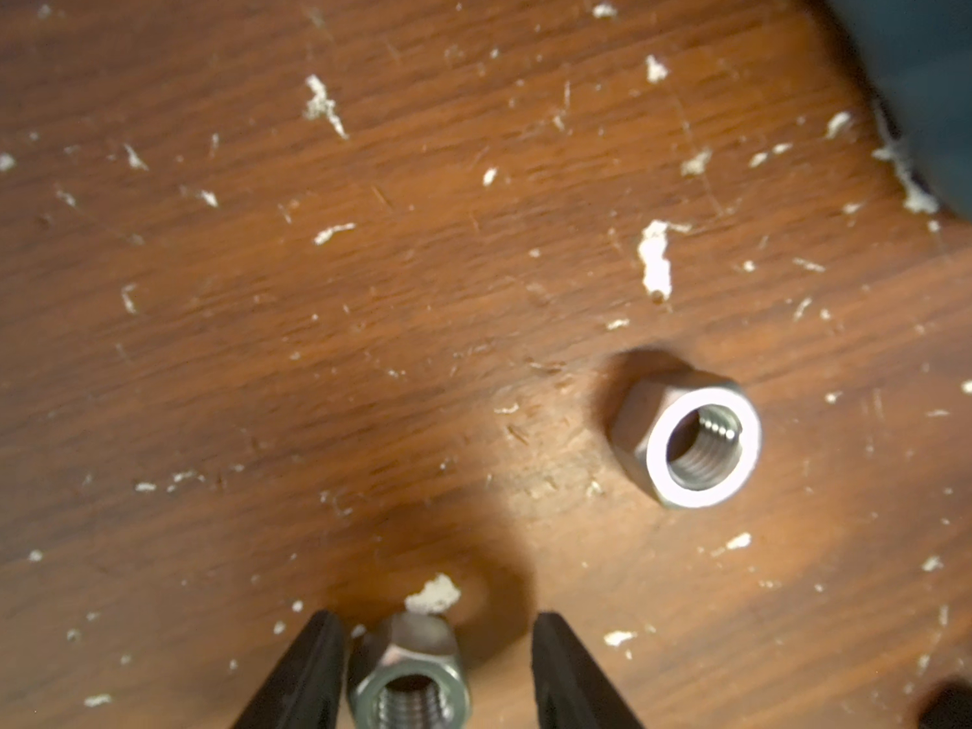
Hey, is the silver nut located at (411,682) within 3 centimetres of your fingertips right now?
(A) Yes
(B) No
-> (A)
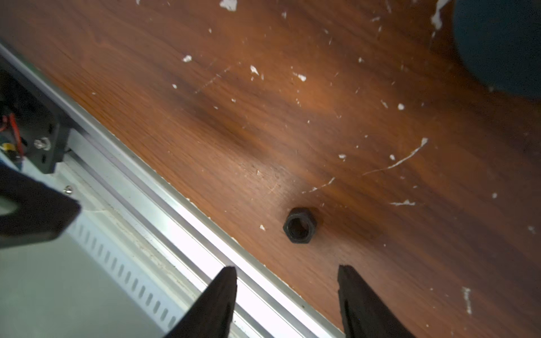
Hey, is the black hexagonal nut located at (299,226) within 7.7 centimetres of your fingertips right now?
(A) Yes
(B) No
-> (A)
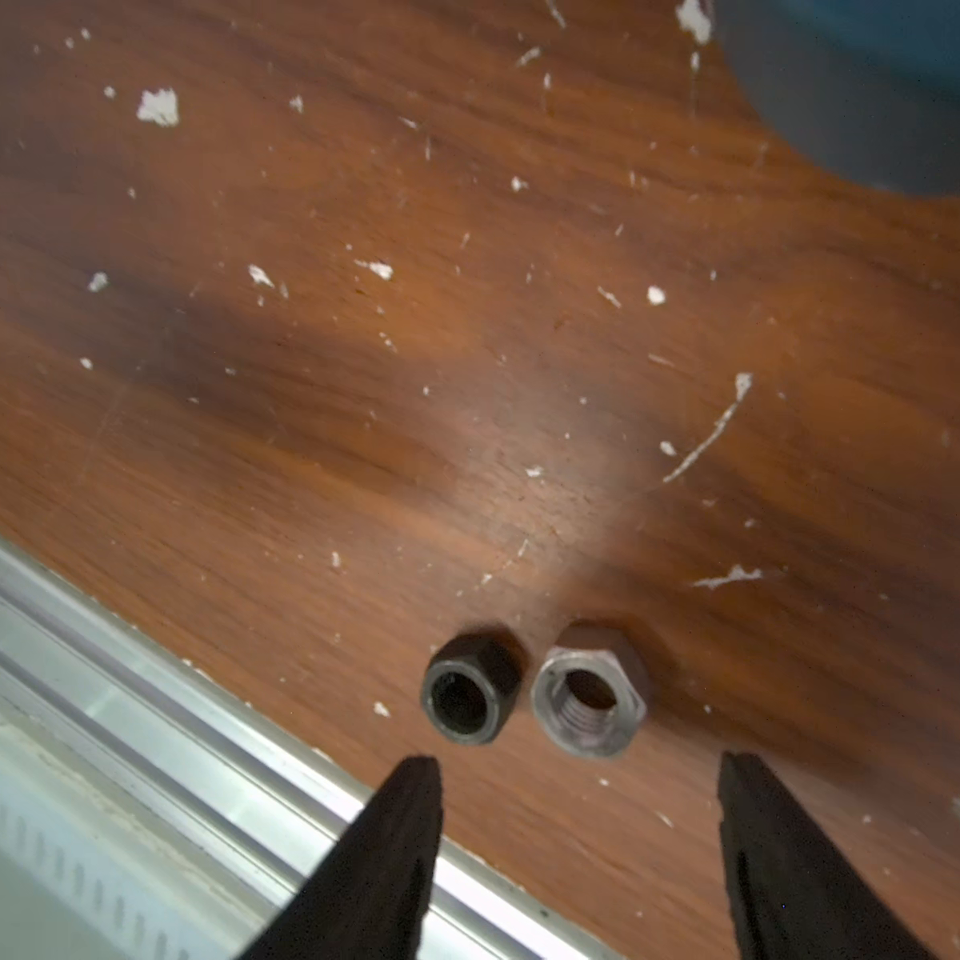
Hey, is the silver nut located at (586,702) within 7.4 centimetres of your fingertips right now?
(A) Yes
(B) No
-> (A)
